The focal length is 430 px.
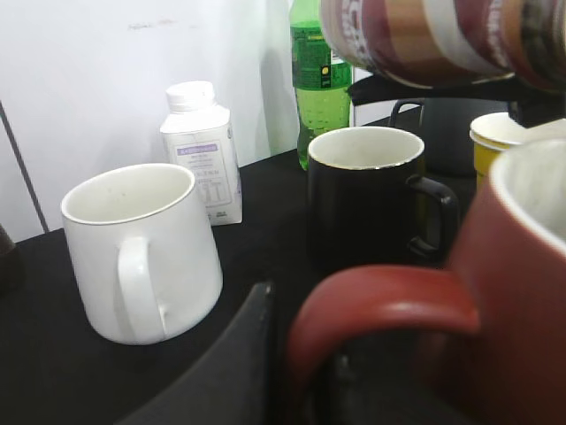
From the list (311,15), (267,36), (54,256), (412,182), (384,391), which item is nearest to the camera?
(384,391)

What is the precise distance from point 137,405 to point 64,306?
0.11m

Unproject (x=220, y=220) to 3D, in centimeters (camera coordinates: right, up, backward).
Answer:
(-5.5, -2.0, -38.2)

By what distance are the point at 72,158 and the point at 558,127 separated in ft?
1.32

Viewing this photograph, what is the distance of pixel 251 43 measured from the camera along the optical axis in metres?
0.47

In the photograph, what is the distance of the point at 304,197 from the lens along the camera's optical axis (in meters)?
0.42

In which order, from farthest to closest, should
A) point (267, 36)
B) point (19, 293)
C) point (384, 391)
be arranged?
point (267, 36), point (19, 293), point (384, 391)

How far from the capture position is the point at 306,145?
0.46 metres

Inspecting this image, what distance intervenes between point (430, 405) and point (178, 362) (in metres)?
0.21

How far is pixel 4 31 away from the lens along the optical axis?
0.34m

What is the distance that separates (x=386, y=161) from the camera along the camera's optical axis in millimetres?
326

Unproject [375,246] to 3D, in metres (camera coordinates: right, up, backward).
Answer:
(0.061, -0.033, -0.289)

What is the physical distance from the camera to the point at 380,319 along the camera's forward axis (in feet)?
0.24

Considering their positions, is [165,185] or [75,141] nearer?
[165,185]

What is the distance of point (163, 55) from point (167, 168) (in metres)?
0.17

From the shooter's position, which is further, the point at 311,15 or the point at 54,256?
the point at 311,15

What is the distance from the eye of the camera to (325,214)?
298 mm

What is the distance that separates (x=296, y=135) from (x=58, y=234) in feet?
0.93

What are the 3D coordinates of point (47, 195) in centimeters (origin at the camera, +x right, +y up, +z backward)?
(-21.4, 0.2, -39.7)

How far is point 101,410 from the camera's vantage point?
22.6 centimetres

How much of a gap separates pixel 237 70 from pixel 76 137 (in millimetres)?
176

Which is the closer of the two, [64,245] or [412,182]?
[412,182]

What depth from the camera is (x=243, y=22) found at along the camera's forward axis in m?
0.46
